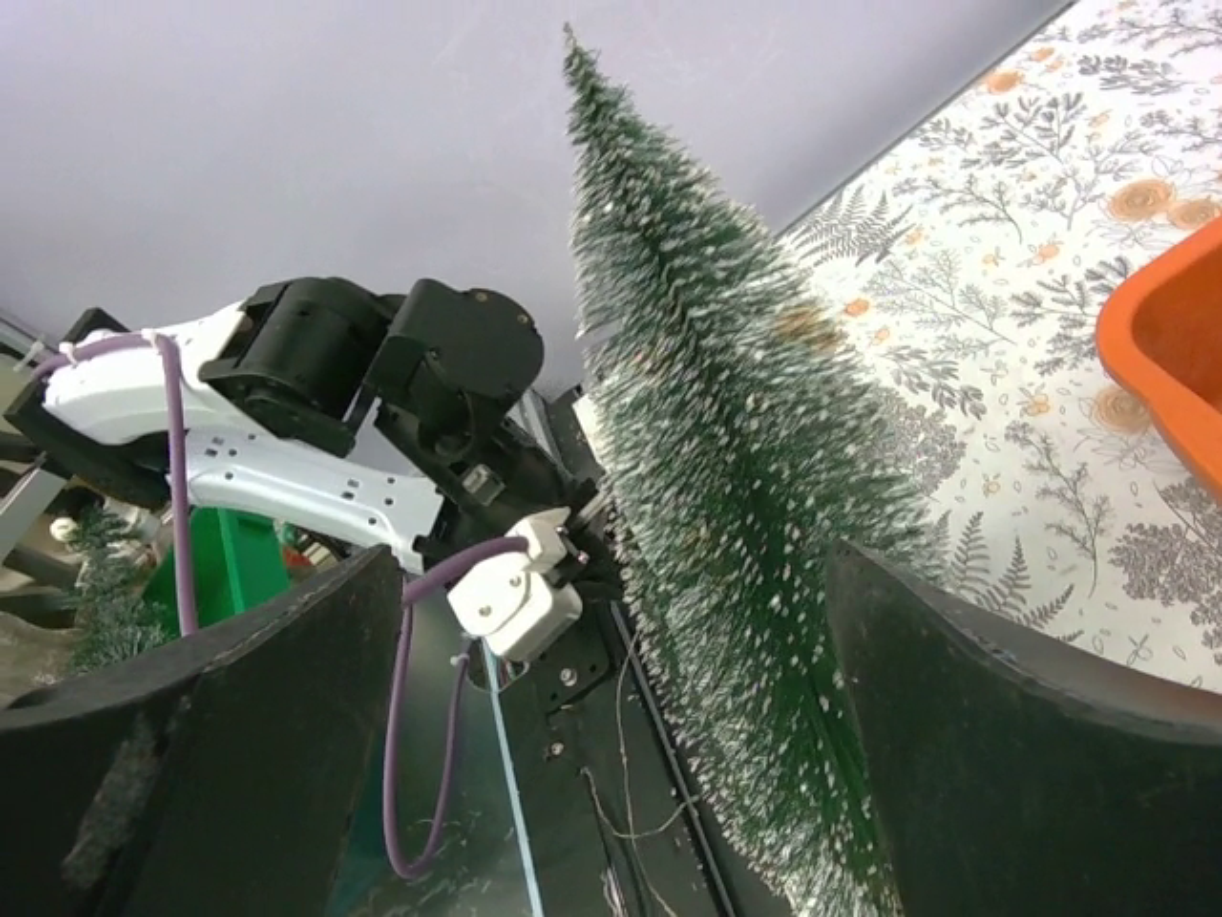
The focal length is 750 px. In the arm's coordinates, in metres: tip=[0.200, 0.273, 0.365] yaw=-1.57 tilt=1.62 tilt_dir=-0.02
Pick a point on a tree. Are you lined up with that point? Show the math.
Tree: at (739, 421)
Going straight down, the gripper lands at: (1007, 912)
Error right in the image ≈ 0.015 m, ignoring height (the point only appears left of the landing spot because of the viewpoint)
Error up in the image ≈ 0.071 m
Image right, in the arm's axes = (cos(yaw), sin(yaw)) = (cos(-1.57), sin(-1.57)) = (0.001, -1.000)
Image up, in the arm's axes = (-sin(yaw), cos(yaw)) = (1.000, 0.001)
Move = error right * image right + error up * image up = 0.015 * (0.001, -1.000) + 0.071 * (1.000, 0.001) = (0.071, -0.015) m
Goal = tip + move = (0.200, 0.273) + (0.071, -0.015) = (0.271, 0.258) m
Distance to move = sqrt(0.071^2 + (-0.015)^2) = 0.073 m
Lined up (within 0.02 m)? 0.073 >= 0.02, so no
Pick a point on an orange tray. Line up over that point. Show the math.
Orange tray: at (1159, 323)
Going straight down, the gripper lands at: (1007, 912)
Error right in the image ≈ 0.177 m
Error up in the image ≈ 0.231 m
Image right, in the arm's axes = (cos(yaw), sin(yaw)) = (cos(-1.57), sin(-1.57)) = (0.001, -1.000)
Image up, in the arm's axes = (-sin(yaw), cos(yaw)) = (1.000, 0.001)
Move = error right * image right + error up * image up = 0.177 * (0.001, -1.000) + 0.231 * (1.000, 0.001) = (0.231, -0.177) m
Goal = tip + move = (0.200, 0.273) + (0.231, -0.177) = (0.431, 0.096) m
Distance to move = sqrt(0.231^2 + (-0.177)^2) = 0.291 m
Lined up to begin with (within 0.02 m)? 0.291 >= 0.02, so no
